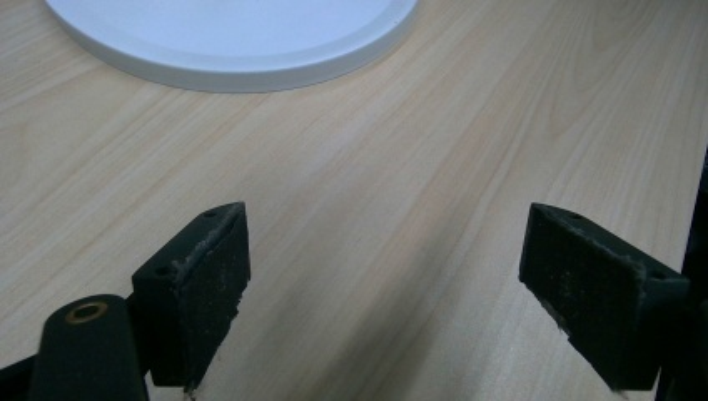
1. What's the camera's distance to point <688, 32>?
About 23.2 cm from the camera.
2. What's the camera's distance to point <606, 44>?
About 21.7 cm from the camera.
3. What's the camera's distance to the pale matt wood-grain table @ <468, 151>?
About 16.7 cm from the camera.
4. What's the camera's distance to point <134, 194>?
About 13.9 cm from the camera.
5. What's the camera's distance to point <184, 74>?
About 15.8 cm from the camera.
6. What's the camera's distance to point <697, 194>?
About 17.1 cm from the camera.
